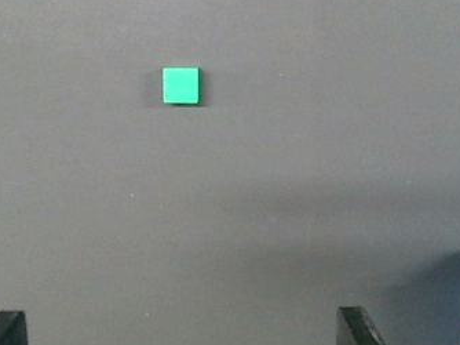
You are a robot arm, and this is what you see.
Q: Quick check: width of the green cube? Give it in meters. Roughly is fine.
A: About 0.04 m.
